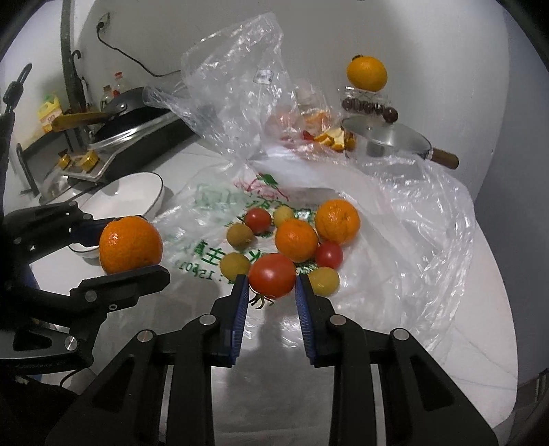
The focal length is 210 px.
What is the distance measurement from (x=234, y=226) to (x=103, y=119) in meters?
0.46

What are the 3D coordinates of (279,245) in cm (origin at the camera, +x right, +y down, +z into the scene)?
(0.7, 1.8, 18.6)

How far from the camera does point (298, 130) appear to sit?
13.24 inches

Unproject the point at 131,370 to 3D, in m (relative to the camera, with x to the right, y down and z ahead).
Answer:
(-0.049, 0.051, 0.048)

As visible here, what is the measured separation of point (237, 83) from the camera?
297 millimetres

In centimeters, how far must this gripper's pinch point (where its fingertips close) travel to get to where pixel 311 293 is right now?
3.6

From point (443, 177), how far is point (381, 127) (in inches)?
8.02

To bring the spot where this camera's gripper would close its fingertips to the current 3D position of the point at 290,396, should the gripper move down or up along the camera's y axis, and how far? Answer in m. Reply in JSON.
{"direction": "down", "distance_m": 0.082}

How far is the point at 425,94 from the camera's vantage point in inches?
15.37

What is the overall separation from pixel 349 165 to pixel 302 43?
1.633 ft

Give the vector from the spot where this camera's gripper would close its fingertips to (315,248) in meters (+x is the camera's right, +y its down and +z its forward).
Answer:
(0.038, -0.016, 0.051)

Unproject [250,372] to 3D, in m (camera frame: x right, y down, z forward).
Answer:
(-0.014, 0.107, 0.124)

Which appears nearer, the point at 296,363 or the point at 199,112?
the point at 296,363

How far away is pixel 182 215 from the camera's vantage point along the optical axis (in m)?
0.24

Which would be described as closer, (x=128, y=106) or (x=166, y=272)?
(x=166, y=272)

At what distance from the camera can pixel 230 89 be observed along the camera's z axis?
30.1cm

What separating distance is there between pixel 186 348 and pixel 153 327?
124 millimetres

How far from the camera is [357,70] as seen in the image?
0.34m

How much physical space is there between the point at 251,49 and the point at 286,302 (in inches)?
14.70

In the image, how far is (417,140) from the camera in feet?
0.92

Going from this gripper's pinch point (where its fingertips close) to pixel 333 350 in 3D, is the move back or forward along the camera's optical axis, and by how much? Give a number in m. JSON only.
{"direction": "back", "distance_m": 0.065}

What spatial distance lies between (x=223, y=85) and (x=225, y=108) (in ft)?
0.14

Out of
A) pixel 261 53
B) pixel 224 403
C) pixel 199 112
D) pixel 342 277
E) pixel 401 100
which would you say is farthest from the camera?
pixel 401 100

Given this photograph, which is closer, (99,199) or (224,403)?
(224,403)

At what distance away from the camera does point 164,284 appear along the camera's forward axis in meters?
0.11

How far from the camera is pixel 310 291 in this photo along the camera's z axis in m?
0.10

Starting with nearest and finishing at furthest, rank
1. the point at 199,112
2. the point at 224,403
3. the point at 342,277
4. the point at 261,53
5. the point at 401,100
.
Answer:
the point at 224,403 → the point at 342,277 → the point at 261,53 → the point at 199,112 → the point at 401,100
